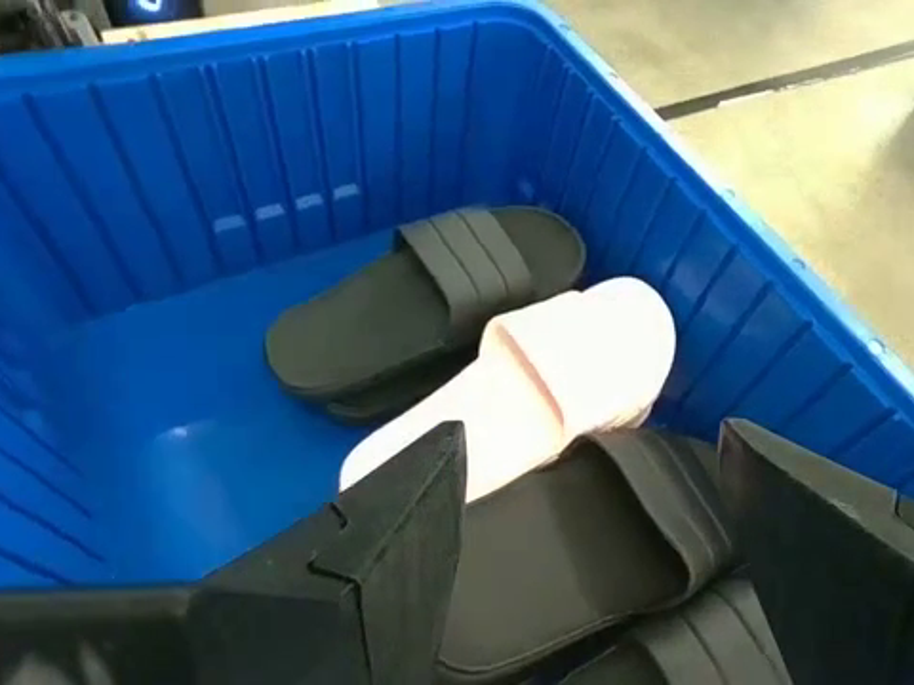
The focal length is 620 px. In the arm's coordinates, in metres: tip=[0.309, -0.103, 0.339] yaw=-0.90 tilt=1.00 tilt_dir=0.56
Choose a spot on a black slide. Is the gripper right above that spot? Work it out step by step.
Black slide: pixel (596, 541)
Spot straight below the gripper: (490, 657)
Offset right in the picture ≈ 0.058 m
Offset up in the picture ≈ 0.064 m
Picture right, in the arm's axes = (cos(yaw), sin(yaw)) = (cos(-0.90), sin(-0.90)) = (0.622, -0.783)
Picture up, in the arm's axes = (-sin(yaw), cos(yaw)) = (0.783, 0.622)
Move = offset right * picture right + offset up * picture up = 0.058 * (0.622, -0.783) + 0.064 * (0.783, 0.622) = (0.086, -0.006) m
Target = tip + move = (0.309, -0.103) + (0.086, -0.006) = (0.395, -0.109) m
Distance to move = sqrt(0.086^2 + (-0.006)^2) = 0.086 m
Lined up (within 0.02 m)? 0.086 >= 0.02, so no
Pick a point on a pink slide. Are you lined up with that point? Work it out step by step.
Pink slide: pixel (562, 379)
Spot straight below the gripper: (490, 657)
Offset right in the picture ≈ 0.034 m
Offset up in the picture ≈ 0.153 m
Picture right, in the arm's axes = (cos(yaw), sin(yaw)) = (cos(-0.90), sin(-0.90)) = (0.622, -0.783)
Picture up, in the arm's axes = (-sin(yaw), cos(yaw)) = (0.783, 0.622)
Move = offset right * picture right + offset up * picture up = 0.034 * (0.622, -0.783) + 0.153 * (0.783, 0.622) = (0.141, 0.069) m
Target = tip + move = (0.309, -0.103) + (0.141, 0.069) = (0.450, -0.034) m
Distance to move = sqrt(0.141^2 + 0.069^2) = 0.157 m
Lined up (within 0.02 m)? 0.157 >= 0.02, so no
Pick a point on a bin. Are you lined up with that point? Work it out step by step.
Bin: pixel (191, 172)
Spot straight below the gripper: (490, 657)
Offset right in the picture ≈ -0.230 m
Offset up in the picture ≈ 0.301 m
Picture right, in the arm's axes = (cos(yaw), sin(yaw)) = (cos(-0.90), sin(-0.90)) = (0.622, -0.783)
Picture up, in the arm's axes = (-sin(yaw), cos(yaw)) = (0.783, 0.622)
Move = offset right * picture right + offset up * picture up = -0.230 * (0.622, -0.783) + 0.301 * (0.783, 0.622) = (0.093, 0.367) m
Target = tip + move = (0.309, -0.103) + (0.093, 0.367) = (0.402, 0.264) m
Distance to move = sqrt(0.093^2 + 0.367^2) = 0.379 m
Lined up (within 0.02 m)? 0.379 >= 0.02, so no
